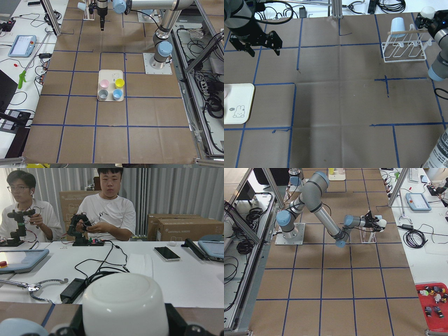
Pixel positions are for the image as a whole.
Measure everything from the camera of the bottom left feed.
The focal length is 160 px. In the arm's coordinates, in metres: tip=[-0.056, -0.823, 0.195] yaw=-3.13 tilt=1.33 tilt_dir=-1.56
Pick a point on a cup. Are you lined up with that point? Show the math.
Cup: pixel (124, 308)
Where the gripper would land, going straight down: (124, 310)
Error right in the image: about -0.002 m
Error up in the image: about -0.042 m
Image right, in the arm's axes = (cos(yaw), sin(yaw)) = (cos(-3.13), sin(-3.13)) = (-1.000, -0.012)
Image up, in the arm's axes = (-sin(yaw), cos(yaw)) = (0.012, -1.000)
Move = error right * image right + error up * image up = -0.002 * (-1.000, -0.012) + (-0.042) * (0.012, -1.000) = (0.001, 0.042) m
New position = tip + move = (-0.056, -0.823) + (0.001, 0.042) = (-0.055, -0.781) m
Distance to move = sqrt(0.001^2 + 0.042^2) = 0.042 m
Lined up (within 0.02 m)? 0.042 >= 0.02, so no
